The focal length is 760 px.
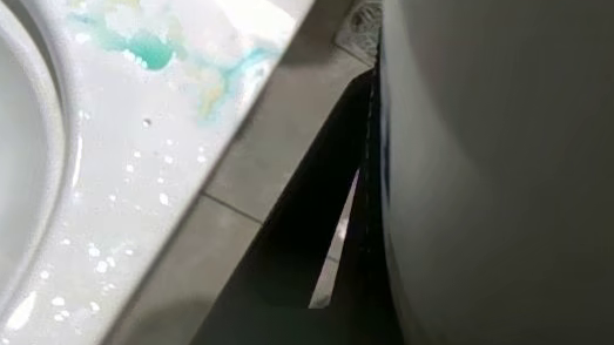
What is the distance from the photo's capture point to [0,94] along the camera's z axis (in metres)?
0.508

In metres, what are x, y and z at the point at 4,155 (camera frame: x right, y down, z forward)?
(-0.179, -0.012, 0.512)

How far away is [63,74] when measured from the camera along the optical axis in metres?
0.426

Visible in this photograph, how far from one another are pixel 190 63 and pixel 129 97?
3.7cm

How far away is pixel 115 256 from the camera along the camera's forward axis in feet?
1.361

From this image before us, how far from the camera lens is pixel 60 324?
40.3 centimetres

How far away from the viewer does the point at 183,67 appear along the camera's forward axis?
1.434ft

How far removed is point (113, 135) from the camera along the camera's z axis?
0.423m

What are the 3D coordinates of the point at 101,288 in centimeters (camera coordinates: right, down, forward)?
(-9.8, 5.7, 41.1)

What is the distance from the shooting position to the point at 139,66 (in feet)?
1.412

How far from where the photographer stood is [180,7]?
0.439 m

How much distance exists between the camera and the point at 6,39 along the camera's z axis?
1.565 feet

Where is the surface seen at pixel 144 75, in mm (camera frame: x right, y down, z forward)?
(-84, -53, 431)
